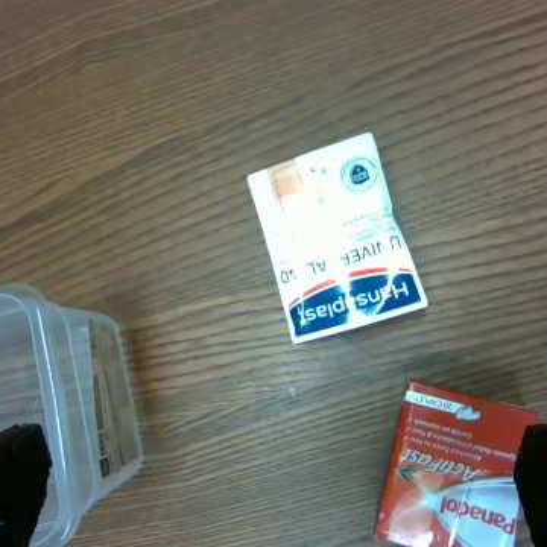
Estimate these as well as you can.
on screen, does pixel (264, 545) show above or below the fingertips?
Below.

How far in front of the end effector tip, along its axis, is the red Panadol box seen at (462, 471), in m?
0.122m.

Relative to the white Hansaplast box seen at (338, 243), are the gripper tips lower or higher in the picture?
Lower.

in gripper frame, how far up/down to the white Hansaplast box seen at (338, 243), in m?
Down 0.033m.

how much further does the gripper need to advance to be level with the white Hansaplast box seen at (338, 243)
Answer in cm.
19.4cm.

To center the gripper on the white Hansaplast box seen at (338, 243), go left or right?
Right.

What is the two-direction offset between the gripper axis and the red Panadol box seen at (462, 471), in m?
Right 0.099m, then down 0.134m.

